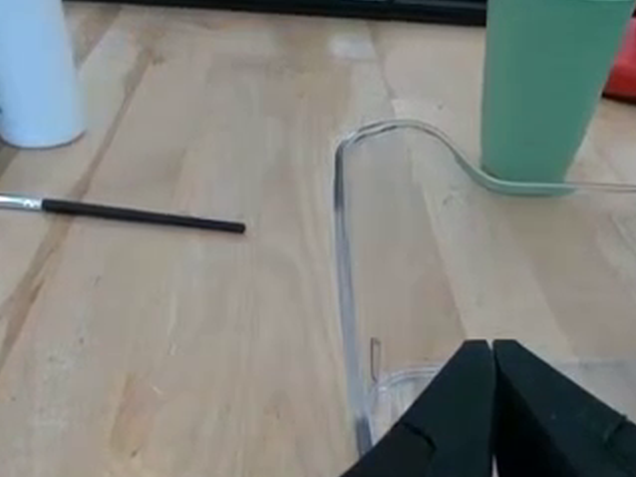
For point (30,336) and point (579,194), which is farther from the camera? Use a full sentence.
Answer:
Given point (30,336) and point (579,194), the farther one from the lens is point (579,194).
Tell me the distance from the camera to point (284,368). Measure in centimetres. Use a full sentence.
Answer:
From the lens, point (284,368) is about 27.1 centimetres away.
Is point (102,472) at less than 9 centimetres from the camera? True or false?
Answer:
False
